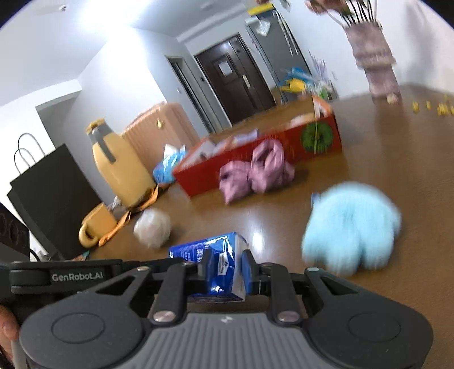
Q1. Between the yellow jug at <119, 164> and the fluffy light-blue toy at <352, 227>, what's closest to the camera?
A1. fluffy light-blue toy

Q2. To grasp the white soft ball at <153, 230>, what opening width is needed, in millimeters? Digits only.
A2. 59

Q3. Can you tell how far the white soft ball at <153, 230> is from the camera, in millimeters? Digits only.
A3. 310

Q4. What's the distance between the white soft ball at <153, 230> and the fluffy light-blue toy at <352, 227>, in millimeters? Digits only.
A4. 270

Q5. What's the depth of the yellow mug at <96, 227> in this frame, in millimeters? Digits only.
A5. 518

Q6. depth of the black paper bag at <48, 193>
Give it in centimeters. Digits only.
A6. 45.4

